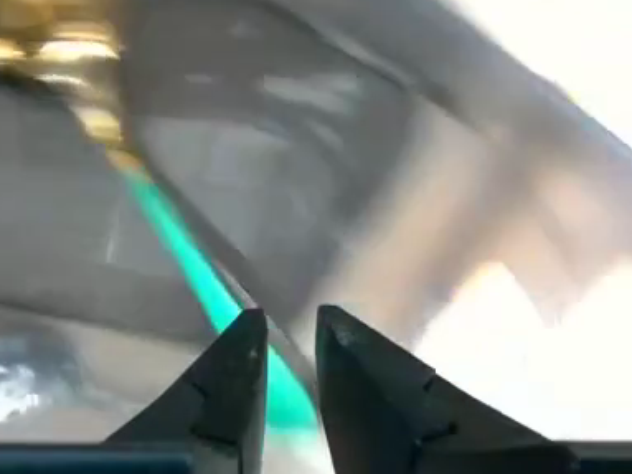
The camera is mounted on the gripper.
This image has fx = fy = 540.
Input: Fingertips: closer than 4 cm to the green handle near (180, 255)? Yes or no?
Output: No
